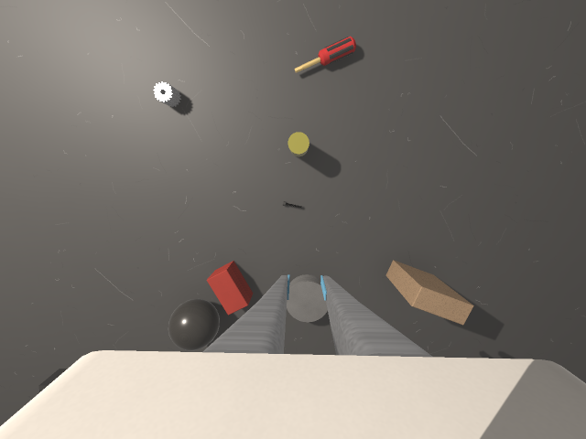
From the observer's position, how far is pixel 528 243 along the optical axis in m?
0.365

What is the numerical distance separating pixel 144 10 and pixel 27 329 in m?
0.498

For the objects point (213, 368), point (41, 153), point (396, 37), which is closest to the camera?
point (213, 368)

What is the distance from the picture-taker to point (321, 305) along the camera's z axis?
36.3 centimetres

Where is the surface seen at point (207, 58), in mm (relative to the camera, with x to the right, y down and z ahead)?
(-109, -205, 336)

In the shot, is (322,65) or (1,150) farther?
(1,150)

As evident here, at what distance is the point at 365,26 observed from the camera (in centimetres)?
32.4

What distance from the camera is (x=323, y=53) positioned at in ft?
1.031

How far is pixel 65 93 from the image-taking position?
34.8 centimetres

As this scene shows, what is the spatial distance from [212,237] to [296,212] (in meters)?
0.125

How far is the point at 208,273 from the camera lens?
0.386 m

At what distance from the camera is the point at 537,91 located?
13.03 inches

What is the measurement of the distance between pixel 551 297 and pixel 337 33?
1.541 ft

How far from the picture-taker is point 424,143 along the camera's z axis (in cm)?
34.6

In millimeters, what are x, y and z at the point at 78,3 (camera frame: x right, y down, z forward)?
(-269, -271, 329)

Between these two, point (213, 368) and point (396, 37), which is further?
point (396, 37)

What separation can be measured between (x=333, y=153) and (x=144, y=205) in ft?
0.899
